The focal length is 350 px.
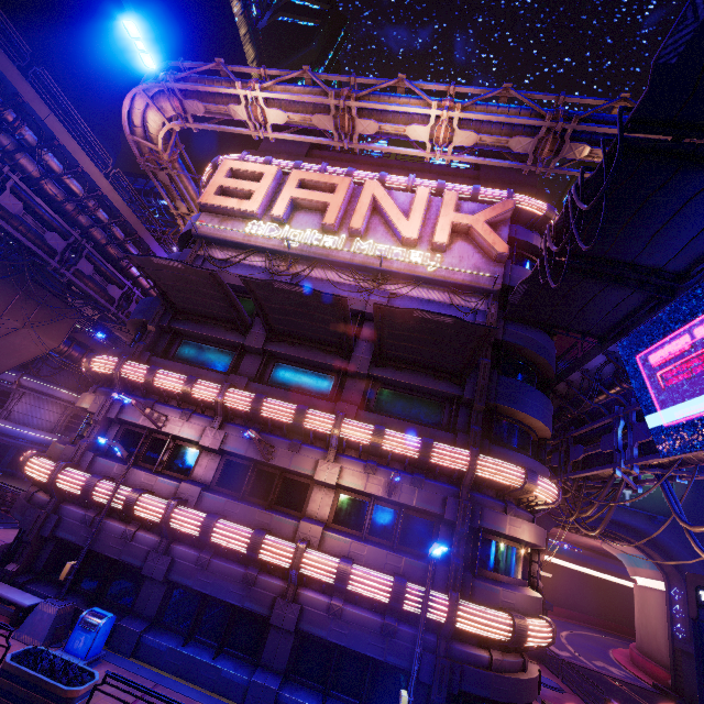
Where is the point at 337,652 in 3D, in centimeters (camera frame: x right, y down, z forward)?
(-50, 1004, 1175)

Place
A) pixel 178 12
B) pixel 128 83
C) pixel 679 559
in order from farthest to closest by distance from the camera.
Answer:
pixel 128 83
pixel 178 12
pixel 679 559

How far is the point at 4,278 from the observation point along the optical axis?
18906 millimetres

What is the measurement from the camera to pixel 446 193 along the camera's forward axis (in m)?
17.2

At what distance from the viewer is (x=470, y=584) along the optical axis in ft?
38.7

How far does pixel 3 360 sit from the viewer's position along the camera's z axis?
78.4ft

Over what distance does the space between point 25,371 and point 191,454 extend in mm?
35337

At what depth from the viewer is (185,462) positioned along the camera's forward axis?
1498 cm

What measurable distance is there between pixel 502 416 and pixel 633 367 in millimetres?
4926

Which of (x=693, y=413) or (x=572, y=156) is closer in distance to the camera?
(x=693, y=413)

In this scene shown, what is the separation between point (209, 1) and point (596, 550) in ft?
371

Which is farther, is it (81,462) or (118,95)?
(118,95)

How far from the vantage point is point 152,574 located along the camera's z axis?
41.2 ft

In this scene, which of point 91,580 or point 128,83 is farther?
point 128,83

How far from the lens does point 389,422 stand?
14406 millimetres

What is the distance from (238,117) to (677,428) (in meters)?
24.2

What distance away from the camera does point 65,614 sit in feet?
37.6

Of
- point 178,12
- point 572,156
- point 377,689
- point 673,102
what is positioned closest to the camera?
point 673,102

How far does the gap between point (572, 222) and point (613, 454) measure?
11713 millimetres

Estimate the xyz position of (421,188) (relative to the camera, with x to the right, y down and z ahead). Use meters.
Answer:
(3.46, -8.10, 17.45)

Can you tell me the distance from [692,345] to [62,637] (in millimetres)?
21766

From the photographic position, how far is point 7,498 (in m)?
24.5

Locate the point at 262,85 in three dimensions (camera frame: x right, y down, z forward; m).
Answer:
(-4.54, -13.50, 17.81)
